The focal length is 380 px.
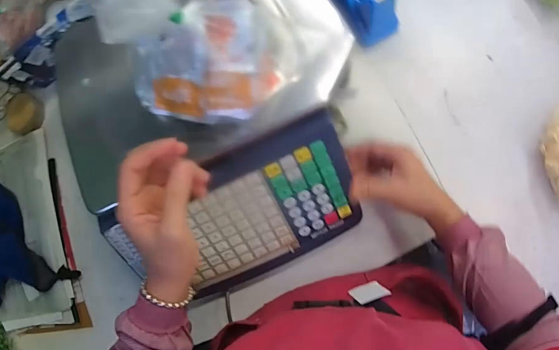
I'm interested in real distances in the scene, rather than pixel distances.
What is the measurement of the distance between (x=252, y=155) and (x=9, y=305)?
21.18 inches

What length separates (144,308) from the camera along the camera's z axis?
0.333m

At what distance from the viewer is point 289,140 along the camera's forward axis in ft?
1.335

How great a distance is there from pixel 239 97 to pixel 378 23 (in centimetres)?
26.9

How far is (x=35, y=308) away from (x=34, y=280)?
0.178ft

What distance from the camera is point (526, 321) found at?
1.067 ft

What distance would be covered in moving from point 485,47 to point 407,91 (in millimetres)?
164

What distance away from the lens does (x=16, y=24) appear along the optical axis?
0.443m

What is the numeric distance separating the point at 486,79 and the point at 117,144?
1.744 feet

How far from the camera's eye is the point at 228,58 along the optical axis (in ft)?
1.101

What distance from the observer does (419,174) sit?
1.398 ft

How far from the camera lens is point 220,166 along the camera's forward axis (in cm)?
39.9

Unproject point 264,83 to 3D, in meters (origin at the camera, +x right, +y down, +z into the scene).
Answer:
(-0.014, -0.090, 0.367)

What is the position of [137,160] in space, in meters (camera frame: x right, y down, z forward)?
(-0.119, -0.010, 0.306)

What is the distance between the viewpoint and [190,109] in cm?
36.8

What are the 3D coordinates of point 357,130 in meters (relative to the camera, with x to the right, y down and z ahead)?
(0.109, -0.061, 0.524)

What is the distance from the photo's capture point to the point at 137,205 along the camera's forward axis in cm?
30.3
